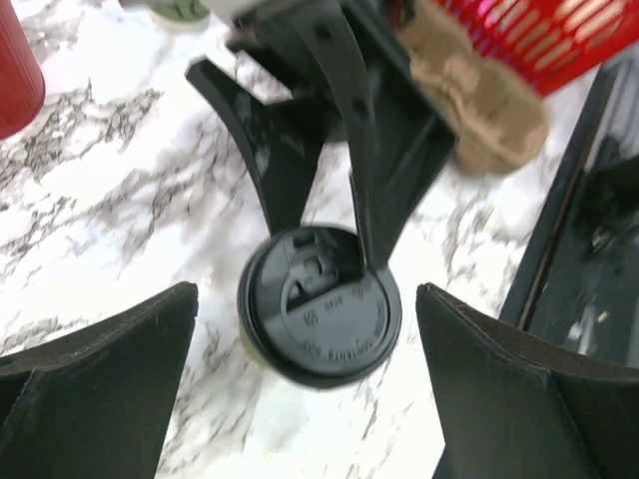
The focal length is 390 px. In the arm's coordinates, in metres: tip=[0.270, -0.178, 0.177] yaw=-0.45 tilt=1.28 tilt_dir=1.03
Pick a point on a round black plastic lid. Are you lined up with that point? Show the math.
Round black plastic lid: pixel (320, 314)
Going straight down, the gripper lands at: (281, 317)
Error right in the picture: about 0.020 m
Error up in the picture: about 0.003 m
Picture right, in the arm's axes = (cos(yaw), sin(yaw)) = (cos(-0.45), sin(-0.45)) = (0.900, -0.435)
Picture up, in the arm's axes = (-sin(yaw), cos(yaw)) = (0.435, 0.900)
Move = error right * picture right + error up * picture up = 0.020 * (0.900, -0.435) + 0.003 * (0.435, 0.900) = (0.019, -0.006) m
Target = tip + move = (0.270, -0.178) + (0.019, -0.006) = (0.289, -0.184) m
Distance to move = sqrt(0.019^2 + (-0.006)^2) = 0.01992 m
Lined up (within 0.02 m)? 0.01992 < 0.02, so yes
